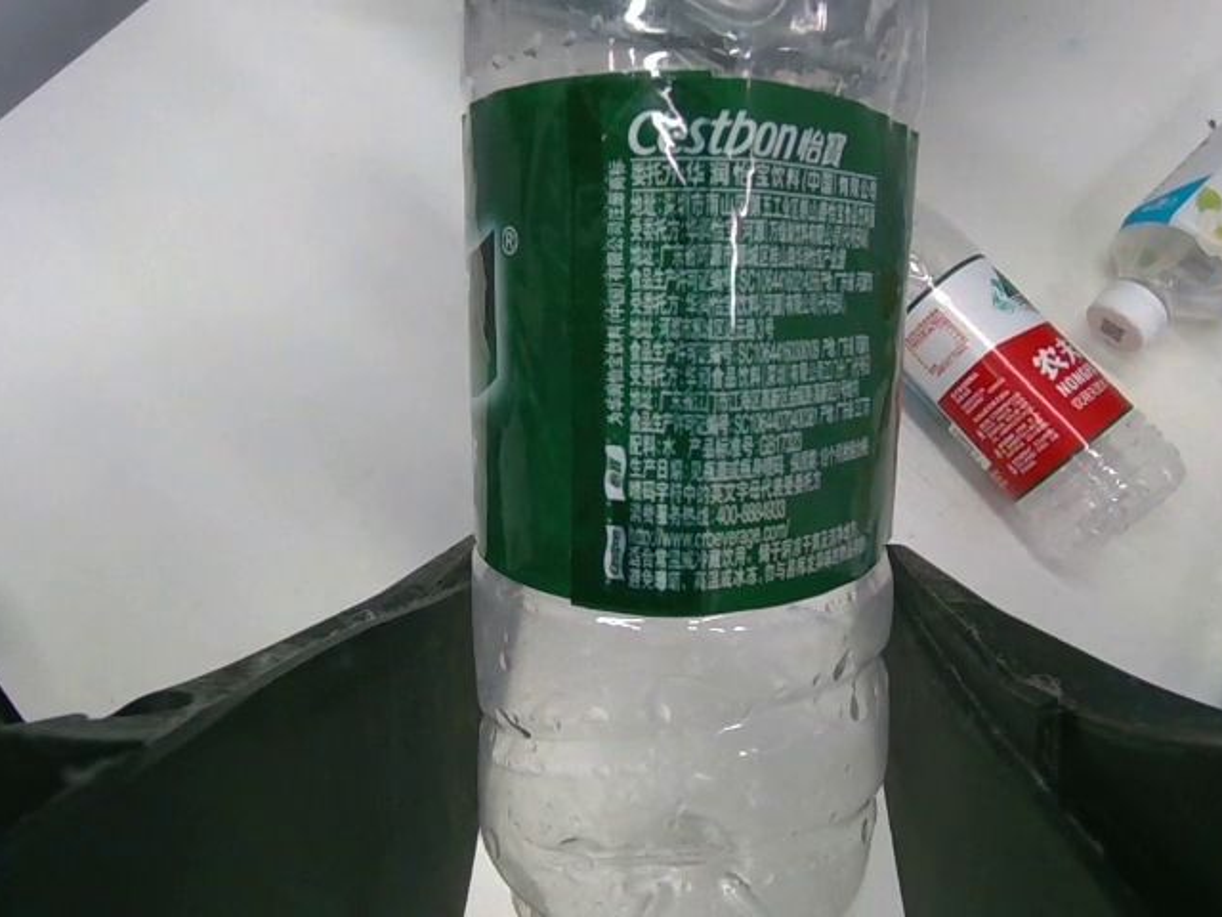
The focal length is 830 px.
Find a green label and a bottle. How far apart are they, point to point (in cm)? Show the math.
Green label: at (692, 199), depth: about 8.2 cm
Bottle: at (692, 138), depth: about 8.1 cm
Difference in the image plane: about 0.6 cm
Depth difference = 8.2 - 8.1 = 0.1 cm
Total distance = sqrt(difference in the image plane^2 + depth difference^2) = sqrt(0.6^2 + 0.1^2) = 0.6 cm
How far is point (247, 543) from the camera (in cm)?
40.9
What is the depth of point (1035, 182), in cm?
42.2
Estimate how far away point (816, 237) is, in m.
0.087
